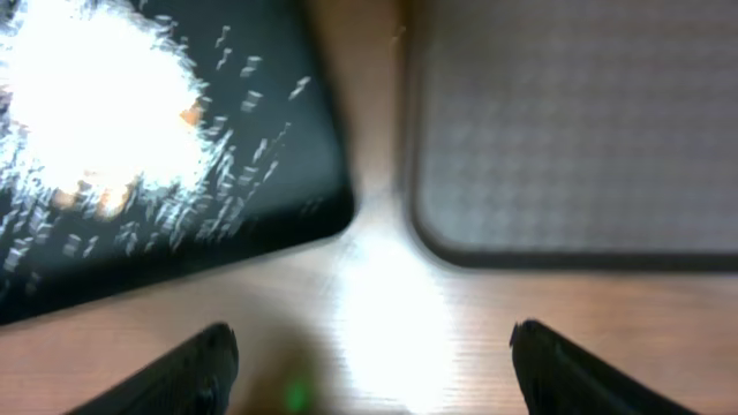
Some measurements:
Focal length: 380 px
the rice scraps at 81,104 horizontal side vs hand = left
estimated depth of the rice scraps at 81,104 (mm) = 212
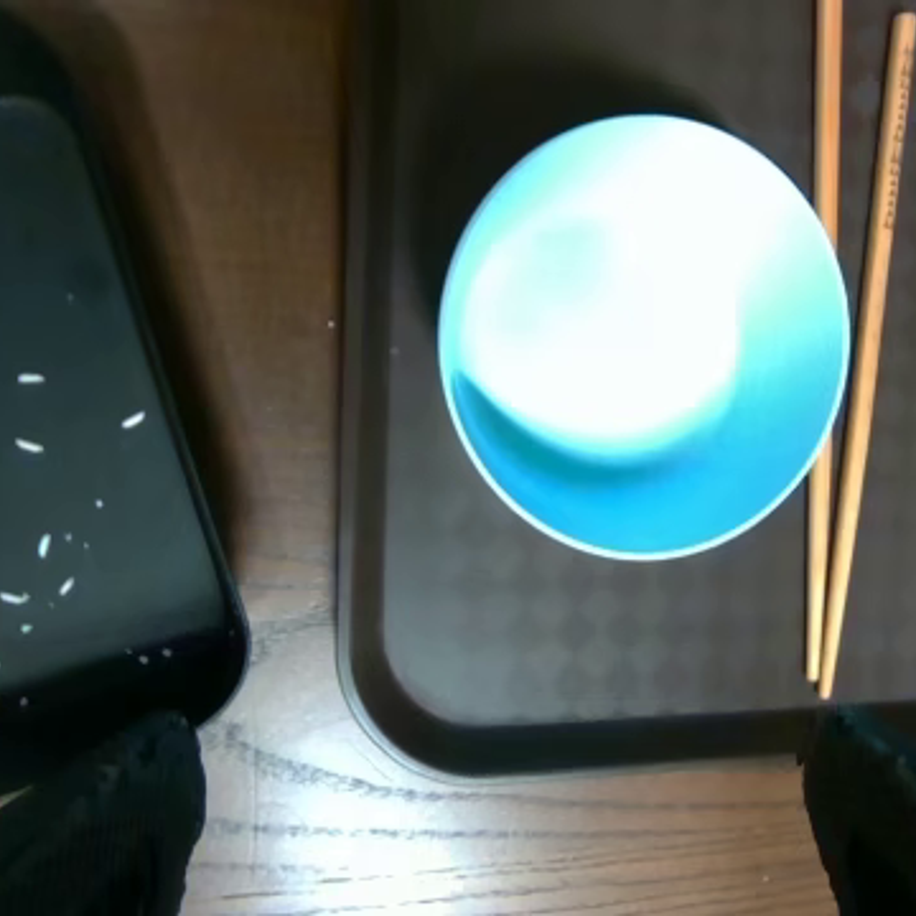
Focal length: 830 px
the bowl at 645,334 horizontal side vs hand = right
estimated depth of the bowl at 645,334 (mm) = 270
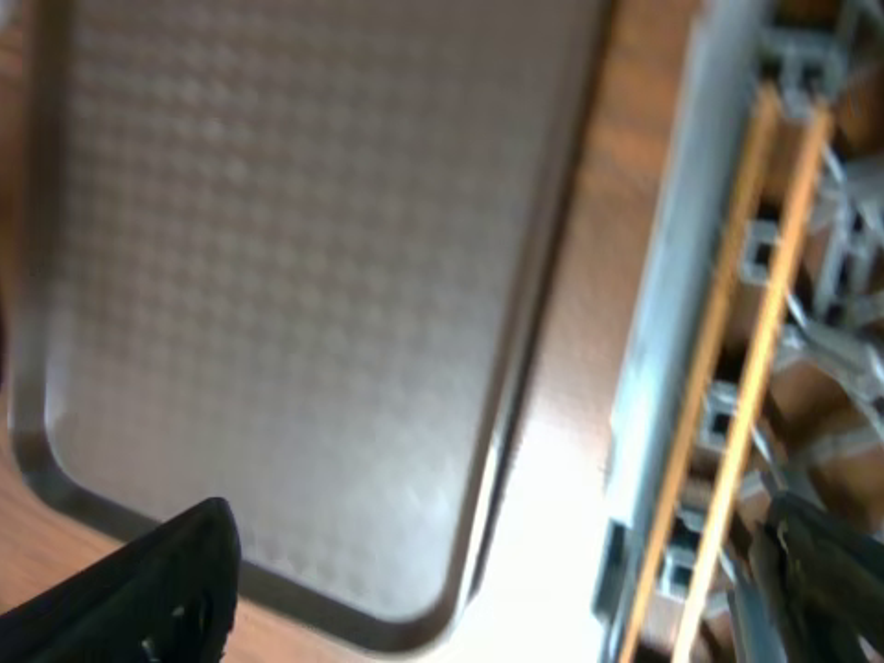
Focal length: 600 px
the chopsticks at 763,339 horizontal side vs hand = right
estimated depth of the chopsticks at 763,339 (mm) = 226
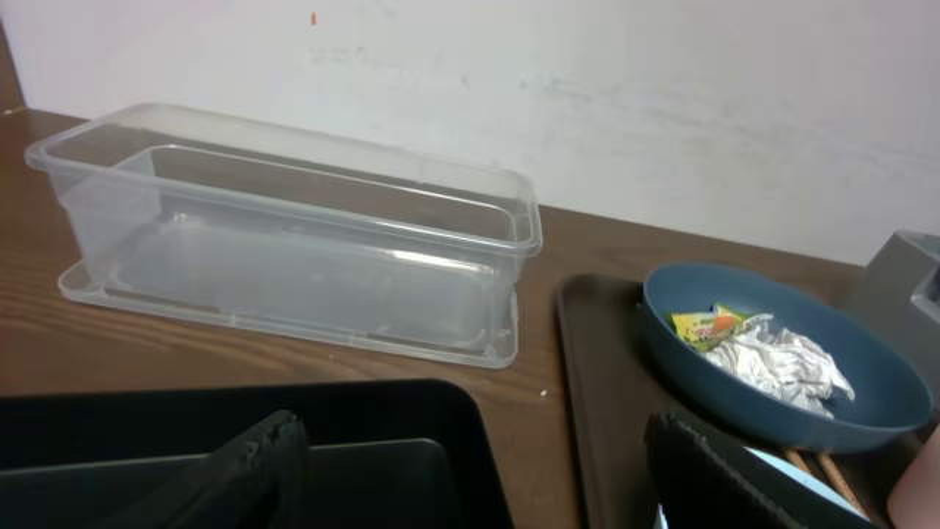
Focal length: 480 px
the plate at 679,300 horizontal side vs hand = right
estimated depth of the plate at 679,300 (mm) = 427
